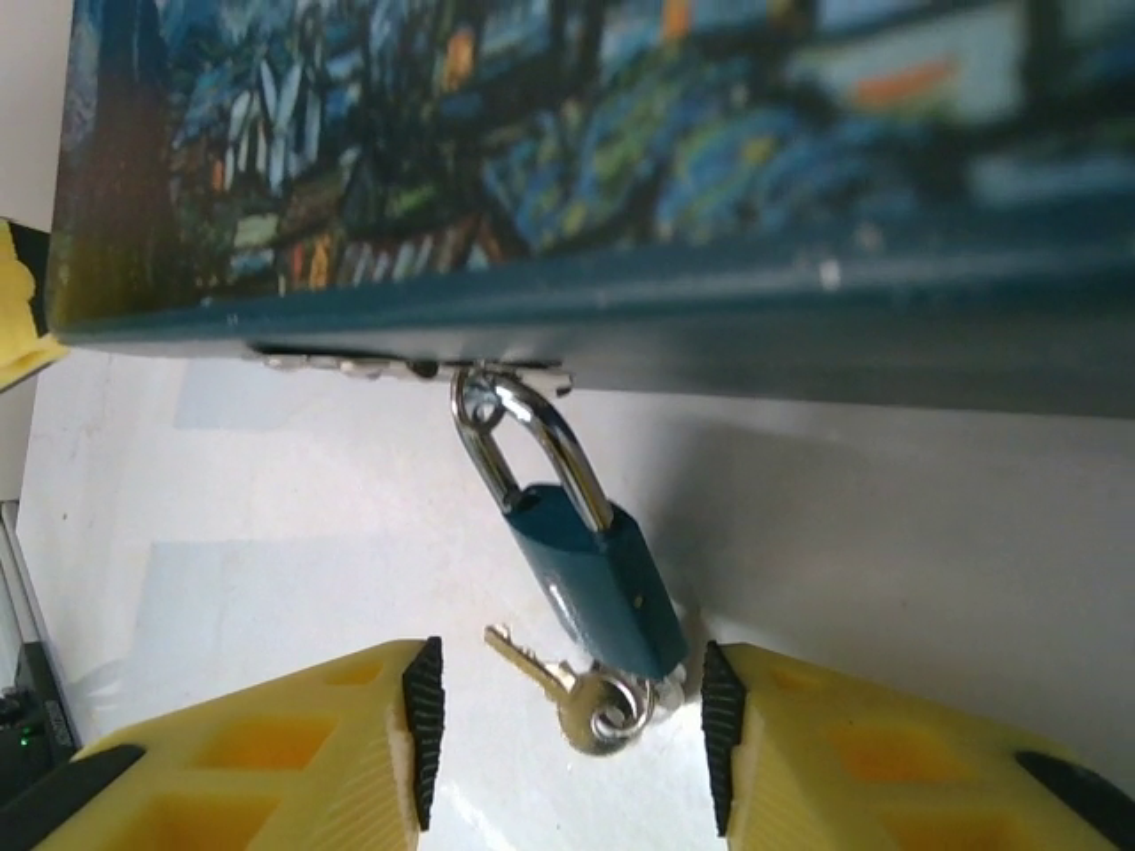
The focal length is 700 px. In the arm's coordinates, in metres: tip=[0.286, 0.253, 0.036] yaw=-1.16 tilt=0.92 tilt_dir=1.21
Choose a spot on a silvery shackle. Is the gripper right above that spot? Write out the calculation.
Silvery shackle: pixel (577, 476)
Spot straight below the gripper: (620, 663)
Offset right in the picture: about 0.004 m
Offset up in the picture: about 0.027 m
Picture right, in the arm's axes = (cos(yaw), sin(yaw)) = (cos(-1.16), sin(-1.16)) = (0.399, -0.917)
Picture up, in the arm's axes = (-sin(yaw), cos(yaw)) = (0.917, 0.399)
Move = offset right * picture right + offset up * picture up = 0.004 * (0.399, -0.917) + 0.027 * (0.917, 0.399) = (0.026, 0.007) m
New position = tip + move = (0.286, 0.253) + (0.026, 0.007) = (0.312, 0.260) m
Length of the move = sqrt(0.026^2 + 0.007^2) = 0.027 m
Lined up (within 0.02 m)? 0.027 >= 0.02, so no
